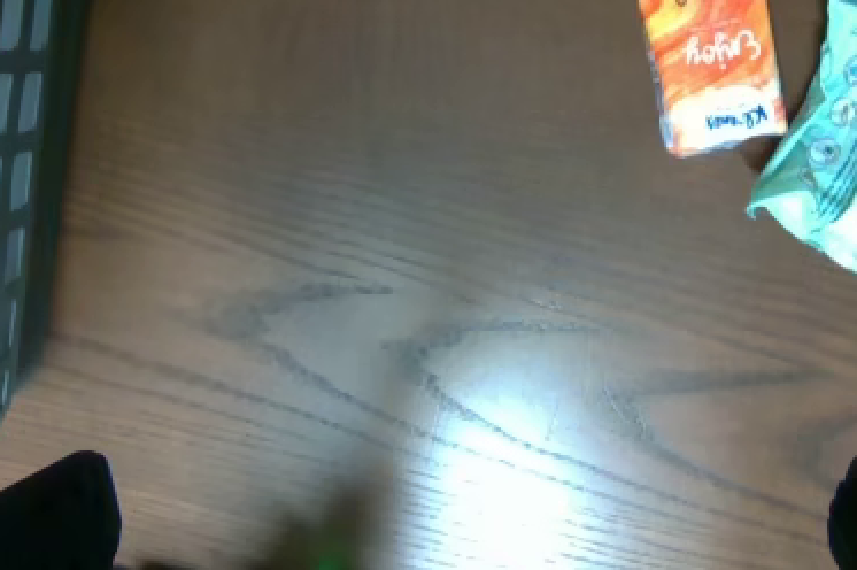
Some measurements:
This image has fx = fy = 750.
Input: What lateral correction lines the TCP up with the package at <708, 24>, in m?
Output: right: 0.100 m
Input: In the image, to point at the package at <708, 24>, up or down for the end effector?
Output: up
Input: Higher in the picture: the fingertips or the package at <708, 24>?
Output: the package at <708, 24>
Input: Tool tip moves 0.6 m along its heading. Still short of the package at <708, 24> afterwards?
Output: no
